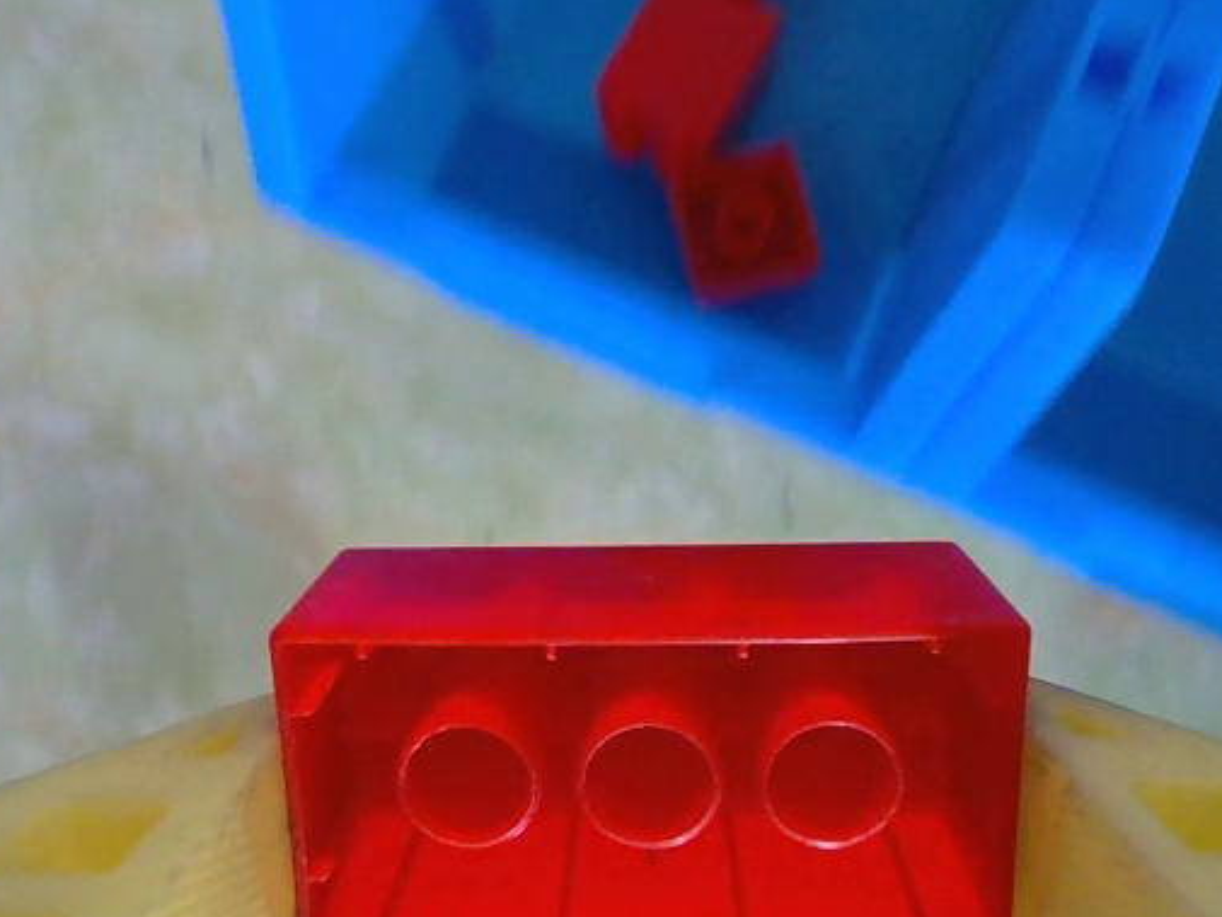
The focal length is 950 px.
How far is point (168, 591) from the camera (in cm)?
25.6
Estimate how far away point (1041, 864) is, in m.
0.070
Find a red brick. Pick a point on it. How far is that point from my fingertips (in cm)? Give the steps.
Where the fingertips would meet: pixel (648, 733), depth: about 9.3 cm
Red brick: pixel (649, 753), depth: about 8.1 cm
Ahead = object depth - fingertip depth = 8.1 - 9.3 = -1.2 cm
Right of the fingertips: about 0.0 cm
Down from the fingertips: about -0.3 cm
Distance = sqrt(ahead^2 + right^2 + down^2) = sqrt((-1.2)^2 + 0.0^2 + (-0.3)^2) = 1.2 cm
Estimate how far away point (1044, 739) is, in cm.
7.5
